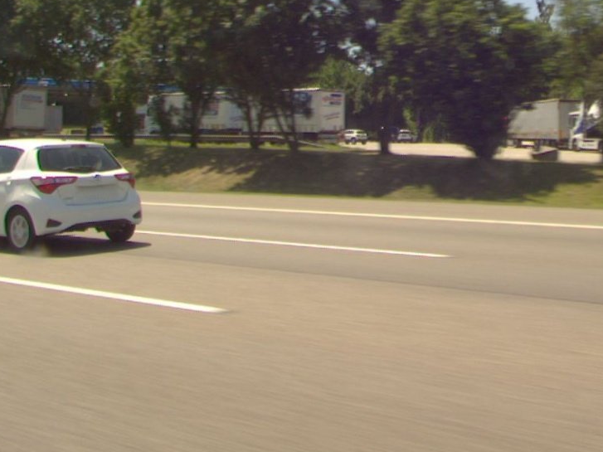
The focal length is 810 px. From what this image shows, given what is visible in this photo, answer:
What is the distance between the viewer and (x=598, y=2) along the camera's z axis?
86.6 ft

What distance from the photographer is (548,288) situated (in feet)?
25.7

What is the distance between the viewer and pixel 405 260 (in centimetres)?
1004

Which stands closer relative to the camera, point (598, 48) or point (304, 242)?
point (304, 242)

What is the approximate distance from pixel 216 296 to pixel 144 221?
3181 millimetres

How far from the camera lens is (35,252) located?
11.6 meters

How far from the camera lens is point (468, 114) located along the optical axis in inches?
987

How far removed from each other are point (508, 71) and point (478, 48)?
159 centimetres

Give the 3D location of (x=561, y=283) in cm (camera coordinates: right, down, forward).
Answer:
(262, 58, 803)

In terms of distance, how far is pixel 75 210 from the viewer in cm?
1114

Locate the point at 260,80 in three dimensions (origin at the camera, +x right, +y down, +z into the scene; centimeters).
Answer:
(-149, -530, 3100)

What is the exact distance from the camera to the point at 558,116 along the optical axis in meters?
62.2

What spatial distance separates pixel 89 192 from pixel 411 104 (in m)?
17.7

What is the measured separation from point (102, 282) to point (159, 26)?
29.4 metres

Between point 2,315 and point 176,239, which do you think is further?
point 176,239

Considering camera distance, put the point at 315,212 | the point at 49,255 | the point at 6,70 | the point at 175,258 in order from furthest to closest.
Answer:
1. the point at 6,70
2. the point at 315,212
3. the point at 49,255
4. the point at 175,258

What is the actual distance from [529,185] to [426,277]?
16.0 meters

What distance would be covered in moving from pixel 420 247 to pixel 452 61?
56.2 ft

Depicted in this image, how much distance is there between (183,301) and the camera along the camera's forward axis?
25.8ft

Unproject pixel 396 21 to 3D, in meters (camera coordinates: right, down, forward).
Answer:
(3.20, -6.61, 26.96)

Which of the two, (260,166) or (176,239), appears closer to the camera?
(176,239)

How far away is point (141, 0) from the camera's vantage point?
38217mm

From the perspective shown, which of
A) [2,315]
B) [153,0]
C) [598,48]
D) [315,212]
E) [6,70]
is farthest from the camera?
[6,70]
